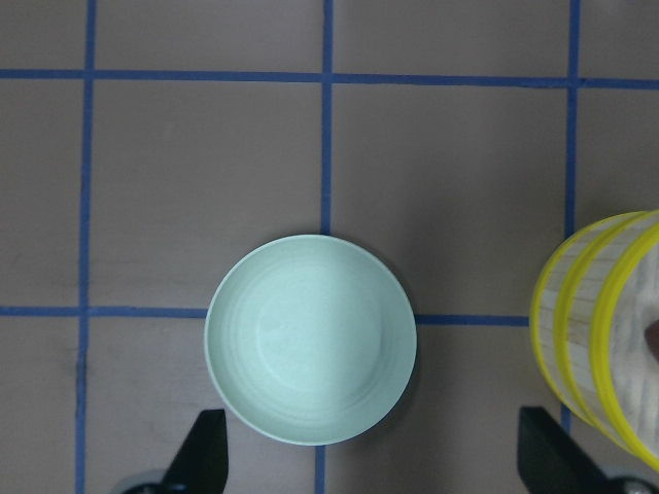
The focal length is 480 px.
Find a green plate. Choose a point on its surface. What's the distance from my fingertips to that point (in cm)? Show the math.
Where the fingertips would meet: at (369, 419), depth ≈ 16.0 cm
Green plate: at (310, 339), depth ≈ 49.4 cm
Forward = object depth - fingertip depth = 49.4 - 16.0 = 33.4 cm
Right of the fingertips ≈ -3.6 cm
Down from the fingertips ≈ 3.8 cm
Total distance = √(forward² + right² + down²) = √(33.4² + (-3.6)² + 3.8²) = 33.8 cm
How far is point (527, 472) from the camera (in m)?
0.140
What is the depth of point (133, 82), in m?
0.506
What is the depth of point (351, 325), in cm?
49.3
